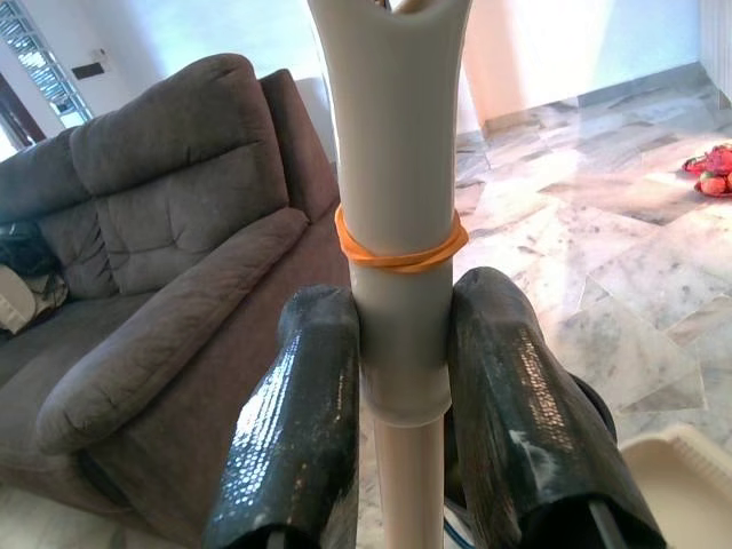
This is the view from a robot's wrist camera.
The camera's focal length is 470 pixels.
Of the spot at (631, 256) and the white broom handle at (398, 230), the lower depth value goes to the white broom handle at (398, 230).
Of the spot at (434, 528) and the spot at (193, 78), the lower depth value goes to the spot at (434, 528).
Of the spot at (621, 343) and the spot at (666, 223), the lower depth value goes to the spot at (621, 343).
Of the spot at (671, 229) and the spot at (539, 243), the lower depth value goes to the spot at (671, 229).
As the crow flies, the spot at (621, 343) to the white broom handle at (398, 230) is 1.18 m.
